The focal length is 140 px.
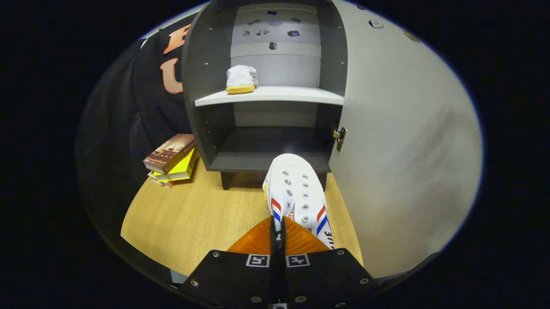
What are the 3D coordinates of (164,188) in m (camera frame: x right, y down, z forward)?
(-0.474, 0.136, 0.431)

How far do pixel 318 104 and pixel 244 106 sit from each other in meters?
0.30

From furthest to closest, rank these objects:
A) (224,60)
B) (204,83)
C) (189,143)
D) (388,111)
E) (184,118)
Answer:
(184,118) > (189,143) > (224,60) > (204,83) > (388,111)

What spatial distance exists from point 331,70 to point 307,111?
0.24 m

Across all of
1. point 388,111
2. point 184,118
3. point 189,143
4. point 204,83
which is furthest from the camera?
point 184,118

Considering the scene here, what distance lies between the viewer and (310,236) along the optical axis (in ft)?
0.32

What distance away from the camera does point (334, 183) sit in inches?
18.61

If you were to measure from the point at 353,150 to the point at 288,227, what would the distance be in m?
0.19

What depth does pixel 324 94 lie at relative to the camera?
11.41 inches

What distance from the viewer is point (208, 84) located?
0.972ft

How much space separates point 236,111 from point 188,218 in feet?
1.64

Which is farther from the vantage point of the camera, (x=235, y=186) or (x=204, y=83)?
(x=235, y=186)

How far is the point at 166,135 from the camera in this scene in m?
0.74

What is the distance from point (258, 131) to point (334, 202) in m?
0.41

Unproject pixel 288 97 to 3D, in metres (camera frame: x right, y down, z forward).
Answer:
(0.018, -0.137, 0.244)

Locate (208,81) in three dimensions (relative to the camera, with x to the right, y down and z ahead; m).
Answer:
(-0.193, -0.247, 0.291)

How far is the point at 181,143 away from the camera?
19.57 inches

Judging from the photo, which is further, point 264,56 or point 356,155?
point 264,56

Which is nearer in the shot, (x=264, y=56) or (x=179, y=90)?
(x=264, y=56)

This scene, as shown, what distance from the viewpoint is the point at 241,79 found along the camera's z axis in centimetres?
22.4

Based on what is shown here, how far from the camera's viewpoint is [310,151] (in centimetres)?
42.8

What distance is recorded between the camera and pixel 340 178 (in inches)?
11.33
